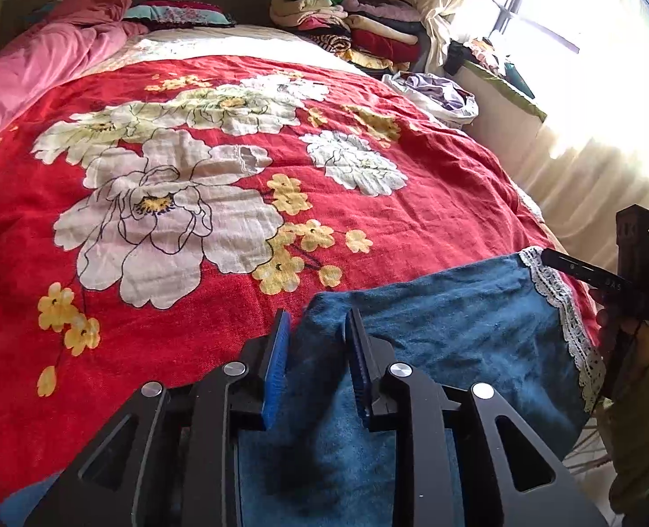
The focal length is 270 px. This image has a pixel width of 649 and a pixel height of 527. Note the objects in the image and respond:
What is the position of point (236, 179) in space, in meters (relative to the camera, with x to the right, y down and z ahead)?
(-0.065, -0.062, 0.188)

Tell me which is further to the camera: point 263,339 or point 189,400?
point 263,339

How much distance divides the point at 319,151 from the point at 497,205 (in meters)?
0.22

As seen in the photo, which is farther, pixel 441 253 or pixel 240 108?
pixel 240 108

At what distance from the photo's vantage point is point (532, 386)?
5.28 inches

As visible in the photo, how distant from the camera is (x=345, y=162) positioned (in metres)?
0.25

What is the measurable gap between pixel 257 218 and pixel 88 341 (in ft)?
0.42

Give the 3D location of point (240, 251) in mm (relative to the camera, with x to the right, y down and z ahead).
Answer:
(-49, -7, 155)

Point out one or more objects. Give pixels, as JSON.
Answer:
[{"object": "white lace hem", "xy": [568, 316]}, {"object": "red flowered bedspread", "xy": [26, 236]}, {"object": "pink quilt", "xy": [26, 71]}]

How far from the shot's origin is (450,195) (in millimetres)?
281

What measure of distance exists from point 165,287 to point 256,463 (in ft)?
0.32

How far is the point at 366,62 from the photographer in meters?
1.29

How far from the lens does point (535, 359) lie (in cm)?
15.0

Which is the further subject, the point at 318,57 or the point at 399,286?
the point at 318,57

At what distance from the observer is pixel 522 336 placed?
159 mm

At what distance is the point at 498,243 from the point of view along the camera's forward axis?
0.817 ft

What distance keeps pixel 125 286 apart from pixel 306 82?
44.1 centimetres

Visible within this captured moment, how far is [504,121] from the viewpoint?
1.20m
